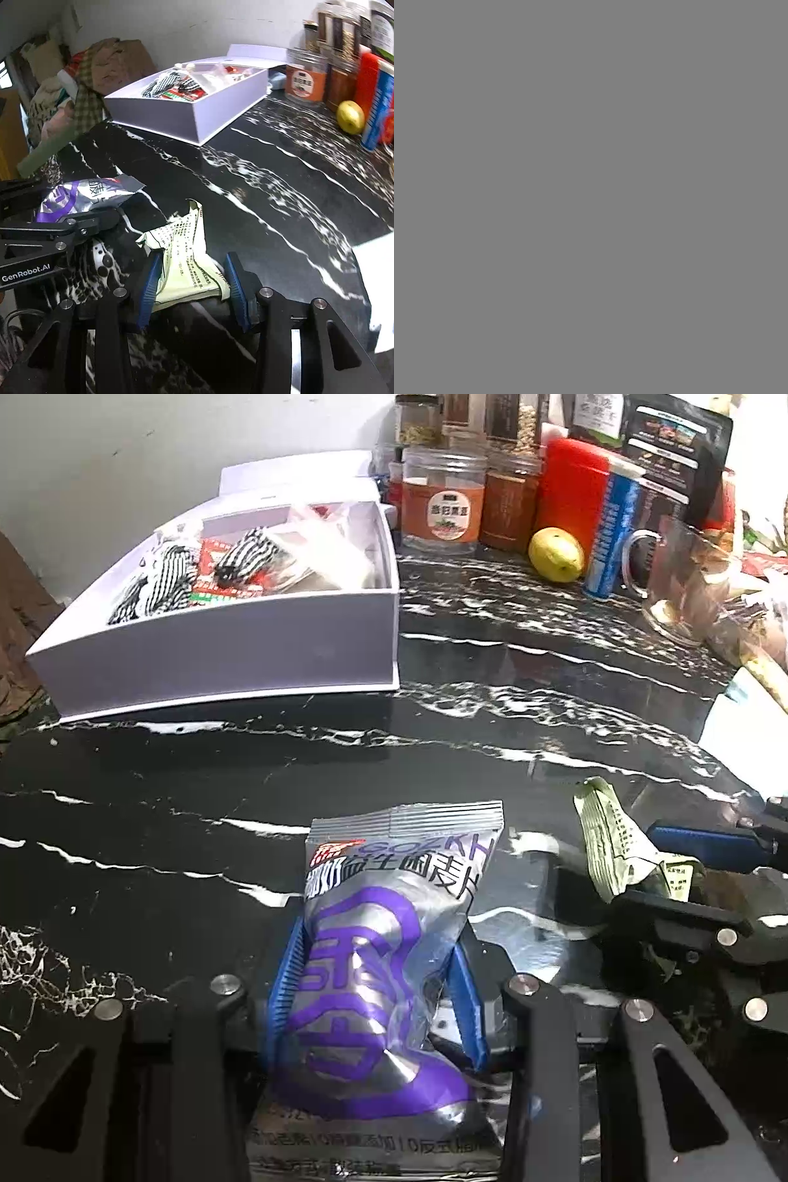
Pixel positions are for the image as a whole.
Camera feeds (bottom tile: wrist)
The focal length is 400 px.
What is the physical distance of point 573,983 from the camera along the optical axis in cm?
12.1

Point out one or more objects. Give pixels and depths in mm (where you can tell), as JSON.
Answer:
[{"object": "glass mug", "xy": [677, 586]}, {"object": "lemon", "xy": [555, 555], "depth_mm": 295}, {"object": "white open box", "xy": [242, 659], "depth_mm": 185}]

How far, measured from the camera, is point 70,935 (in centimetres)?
11.7

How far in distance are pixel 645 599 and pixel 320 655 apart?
1.048 ft

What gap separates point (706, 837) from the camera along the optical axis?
12.4cm

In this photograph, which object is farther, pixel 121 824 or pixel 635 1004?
pixel 121 824

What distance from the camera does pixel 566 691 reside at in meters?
0.219

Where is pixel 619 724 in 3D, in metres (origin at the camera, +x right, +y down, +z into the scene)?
(0.132, -0.038, 0.206)

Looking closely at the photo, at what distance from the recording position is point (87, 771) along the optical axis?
170 millimetres

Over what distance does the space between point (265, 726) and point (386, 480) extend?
42.5cm

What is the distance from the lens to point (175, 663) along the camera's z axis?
0.592ft

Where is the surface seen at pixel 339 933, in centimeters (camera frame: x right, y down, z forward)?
(-1.1, 3.0, 7.7)

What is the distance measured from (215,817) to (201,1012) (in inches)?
4.15

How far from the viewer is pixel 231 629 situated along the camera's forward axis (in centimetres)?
17.0

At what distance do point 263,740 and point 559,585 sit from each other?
32.0cm

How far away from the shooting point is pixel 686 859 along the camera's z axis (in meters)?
0.127

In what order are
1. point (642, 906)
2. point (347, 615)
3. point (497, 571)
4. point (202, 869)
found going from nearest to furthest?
point (642, 906) < point (202, 869) < point (347, 615) < point (497, 571)

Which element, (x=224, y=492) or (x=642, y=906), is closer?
(x=642, y=906)
